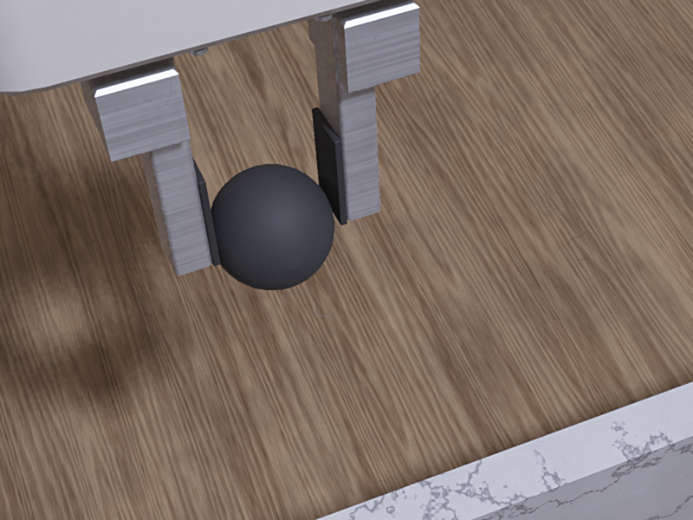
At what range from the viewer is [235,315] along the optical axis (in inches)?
26.45

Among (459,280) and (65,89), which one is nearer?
(459,280)

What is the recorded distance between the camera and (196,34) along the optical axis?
0.936 feet

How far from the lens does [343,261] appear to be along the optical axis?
69.7cm

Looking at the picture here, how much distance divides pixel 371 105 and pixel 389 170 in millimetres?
403

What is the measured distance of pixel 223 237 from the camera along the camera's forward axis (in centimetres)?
35.2

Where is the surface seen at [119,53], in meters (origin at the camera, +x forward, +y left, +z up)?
(0.280, 0.055, 0.050)

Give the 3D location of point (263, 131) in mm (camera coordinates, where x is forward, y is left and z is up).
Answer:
(756, 54, 84)

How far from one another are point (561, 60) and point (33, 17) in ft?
1.924

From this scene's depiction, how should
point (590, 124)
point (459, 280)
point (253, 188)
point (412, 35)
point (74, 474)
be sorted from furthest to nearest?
point (590, 124)
point (459, 280)
point (74, 474)
point (253, 188)
point (412, 35)

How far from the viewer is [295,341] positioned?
663mm

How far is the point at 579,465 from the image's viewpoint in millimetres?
426

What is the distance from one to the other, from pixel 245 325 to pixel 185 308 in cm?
3.7

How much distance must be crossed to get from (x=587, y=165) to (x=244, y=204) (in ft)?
1.450

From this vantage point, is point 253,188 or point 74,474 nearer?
point 253,188

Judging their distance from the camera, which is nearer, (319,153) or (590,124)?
(319,153)

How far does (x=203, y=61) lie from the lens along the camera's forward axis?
0.791 m

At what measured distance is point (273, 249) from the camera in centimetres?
34.7

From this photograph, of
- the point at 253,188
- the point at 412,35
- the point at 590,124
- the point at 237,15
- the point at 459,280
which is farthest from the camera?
the point at 590,124

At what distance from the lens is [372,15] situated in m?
0.311

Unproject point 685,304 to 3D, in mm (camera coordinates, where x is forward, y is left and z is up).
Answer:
(686, -200, -26)

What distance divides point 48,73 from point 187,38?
0.114 ft
